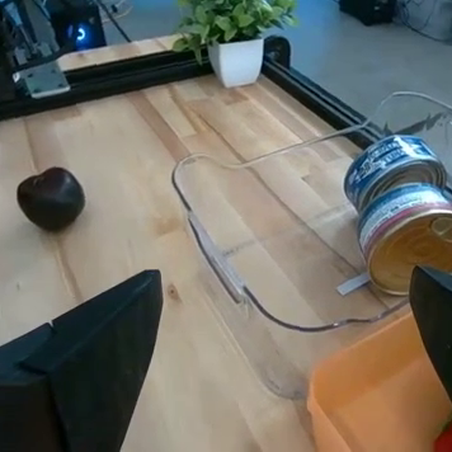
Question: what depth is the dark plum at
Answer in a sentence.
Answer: The depth of the dark plum is 0.364 m.

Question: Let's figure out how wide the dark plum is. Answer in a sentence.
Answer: Width-wise, the dark plum comes in at 0.054 m.

